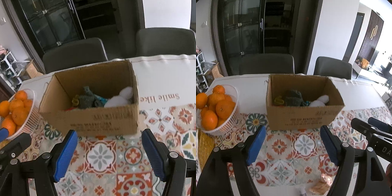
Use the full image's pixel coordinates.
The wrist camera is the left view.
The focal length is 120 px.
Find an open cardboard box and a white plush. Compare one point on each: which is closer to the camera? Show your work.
Open cardboard box: pixel (99, 120), depth ~ 25.4 cm
White plush: pixel (121, 99), depth ~ 31.6 cm
Comparison: 25.4 < 31.6
Closer to the camera: open cardboard box
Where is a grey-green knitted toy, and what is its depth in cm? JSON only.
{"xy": [86, 98], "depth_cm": 33.2}
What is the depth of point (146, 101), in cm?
38.7
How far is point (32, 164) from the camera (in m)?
0.066
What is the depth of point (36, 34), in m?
1.218
